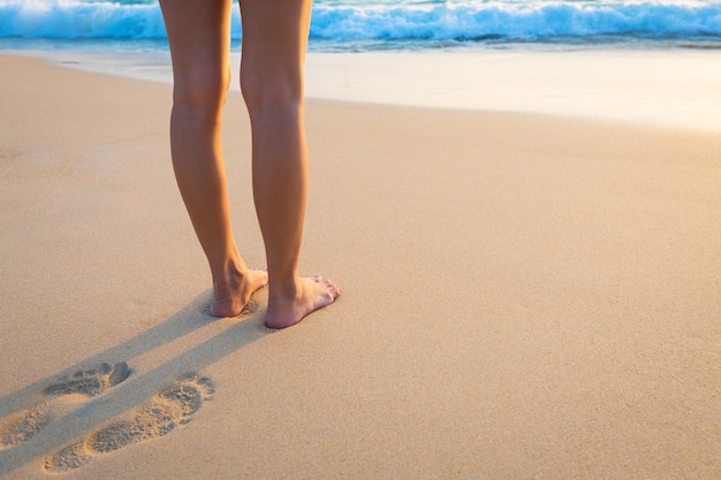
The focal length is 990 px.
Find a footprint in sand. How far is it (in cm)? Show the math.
Pixel: (139, 425)
Edge pixels: (46, 471), (212, 385)
Span in the image = √((212 - 46)² + (471 - 385)²) = 187 px
Real span ≈ 23.0 cm
Distance from the camera = focal length · real span / span in the image = 990 · 23.0 / 187 = 121.8 cm
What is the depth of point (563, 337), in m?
1.36
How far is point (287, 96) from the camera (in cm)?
128.6
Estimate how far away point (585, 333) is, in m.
1.38
